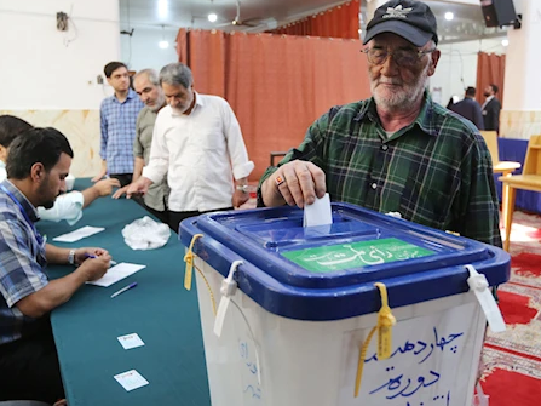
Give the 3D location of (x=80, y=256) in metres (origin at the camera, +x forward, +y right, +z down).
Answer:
(2.00, -0.73, 0.20)

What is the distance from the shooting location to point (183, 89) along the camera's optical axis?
8.99ft

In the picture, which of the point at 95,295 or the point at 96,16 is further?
the point at 96,16

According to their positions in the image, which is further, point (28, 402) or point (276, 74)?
point (276, 74)

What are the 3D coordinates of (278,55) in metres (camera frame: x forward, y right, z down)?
(6.65, 0.11, -1.91)

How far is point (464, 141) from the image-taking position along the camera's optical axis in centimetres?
112

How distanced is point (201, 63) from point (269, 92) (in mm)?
970

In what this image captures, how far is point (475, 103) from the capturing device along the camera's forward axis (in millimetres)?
6675

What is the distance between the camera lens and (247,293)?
0.60 m

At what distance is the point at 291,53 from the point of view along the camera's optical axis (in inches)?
264

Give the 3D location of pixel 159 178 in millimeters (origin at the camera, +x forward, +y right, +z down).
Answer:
(3016, -646, -141)

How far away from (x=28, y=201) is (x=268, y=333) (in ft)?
4.77

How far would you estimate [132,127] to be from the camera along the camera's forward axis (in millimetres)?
3981

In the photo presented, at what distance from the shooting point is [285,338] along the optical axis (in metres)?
0.58

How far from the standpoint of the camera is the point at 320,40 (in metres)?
6.77

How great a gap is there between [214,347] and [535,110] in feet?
21.9

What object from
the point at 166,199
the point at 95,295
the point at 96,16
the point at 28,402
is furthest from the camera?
the point at 96,16

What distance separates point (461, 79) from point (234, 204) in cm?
1052

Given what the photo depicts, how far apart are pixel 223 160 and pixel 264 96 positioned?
3.93m

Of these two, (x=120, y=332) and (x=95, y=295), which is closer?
(x=120, y=332)

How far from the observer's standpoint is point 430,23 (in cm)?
113

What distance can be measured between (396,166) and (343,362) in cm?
69

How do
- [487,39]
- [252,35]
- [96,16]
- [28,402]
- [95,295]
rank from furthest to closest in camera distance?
[487,39], [252,35], [96,16], [95,295], [28,402]
